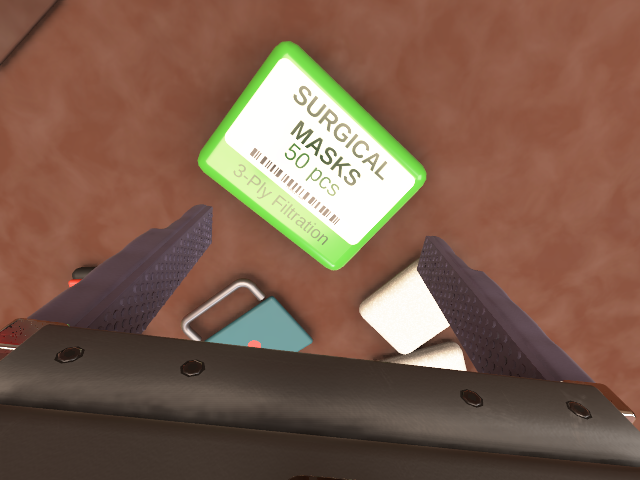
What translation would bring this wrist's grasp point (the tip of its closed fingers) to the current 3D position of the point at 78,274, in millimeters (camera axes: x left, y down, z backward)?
(264, 38, -164)

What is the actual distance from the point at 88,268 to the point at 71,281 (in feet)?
0.07

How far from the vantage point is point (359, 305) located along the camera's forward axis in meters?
0.41

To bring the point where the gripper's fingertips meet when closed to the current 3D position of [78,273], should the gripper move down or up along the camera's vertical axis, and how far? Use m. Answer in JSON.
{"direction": "down", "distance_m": 0.037}

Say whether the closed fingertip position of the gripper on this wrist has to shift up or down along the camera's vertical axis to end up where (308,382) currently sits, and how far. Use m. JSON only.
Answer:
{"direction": "down", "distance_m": 0.030}

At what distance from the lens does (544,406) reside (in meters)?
0.07

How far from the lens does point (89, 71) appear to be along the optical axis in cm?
31.4

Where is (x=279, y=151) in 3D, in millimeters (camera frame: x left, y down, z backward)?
(36, -79, -302)

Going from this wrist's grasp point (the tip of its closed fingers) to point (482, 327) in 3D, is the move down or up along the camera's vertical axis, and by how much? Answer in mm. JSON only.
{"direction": "down", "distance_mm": 35}

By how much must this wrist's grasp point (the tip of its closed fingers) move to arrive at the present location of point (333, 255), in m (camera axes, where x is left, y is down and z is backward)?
(-0.014, 0.016, -0.131)

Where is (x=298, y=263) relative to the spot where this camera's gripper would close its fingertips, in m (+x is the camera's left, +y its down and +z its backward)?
(0.024, 0.027, -0.178)

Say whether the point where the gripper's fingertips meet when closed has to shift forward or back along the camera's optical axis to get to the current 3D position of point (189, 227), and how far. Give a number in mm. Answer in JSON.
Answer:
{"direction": "back", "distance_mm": 44}

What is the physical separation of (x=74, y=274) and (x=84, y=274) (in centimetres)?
1.1

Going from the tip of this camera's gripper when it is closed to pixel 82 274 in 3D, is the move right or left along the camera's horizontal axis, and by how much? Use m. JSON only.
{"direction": "left", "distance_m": 0.260}

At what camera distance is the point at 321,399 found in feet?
0.22

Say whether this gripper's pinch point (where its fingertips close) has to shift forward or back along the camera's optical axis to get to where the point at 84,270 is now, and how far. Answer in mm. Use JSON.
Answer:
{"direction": "forward", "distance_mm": 165}

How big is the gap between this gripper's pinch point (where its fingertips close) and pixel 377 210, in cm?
13.0

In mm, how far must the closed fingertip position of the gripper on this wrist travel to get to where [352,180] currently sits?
121

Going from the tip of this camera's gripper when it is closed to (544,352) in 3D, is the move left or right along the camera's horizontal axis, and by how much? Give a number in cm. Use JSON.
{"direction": "right", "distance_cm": 7.3}
